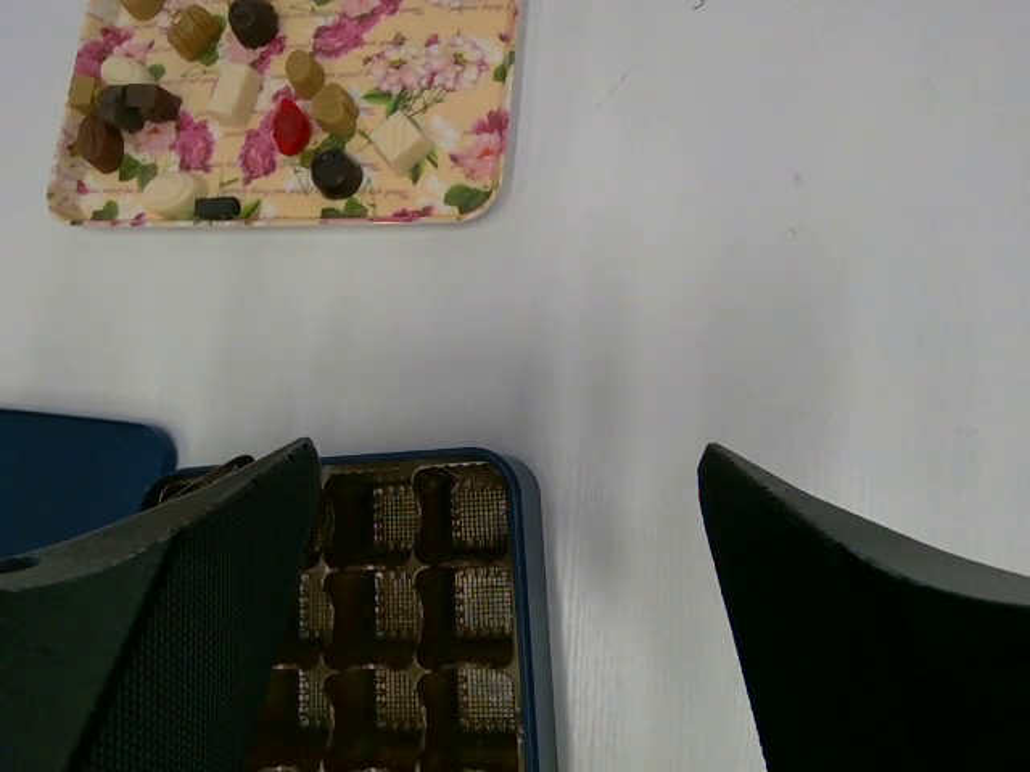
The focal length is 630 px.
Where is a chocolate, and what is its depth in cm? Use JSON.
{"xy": [338, 176], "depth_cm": 35.1}
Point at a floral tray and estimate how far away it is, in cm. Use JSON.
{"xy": [427, 60], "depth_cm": 36.9}
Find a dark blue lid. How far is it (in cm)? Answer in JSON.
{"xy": [76, 475], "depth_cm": 36.8}
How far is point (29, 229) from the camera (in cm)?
40.8
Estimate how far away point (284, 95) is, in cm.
38.2
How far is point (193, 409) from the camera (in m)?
0.361
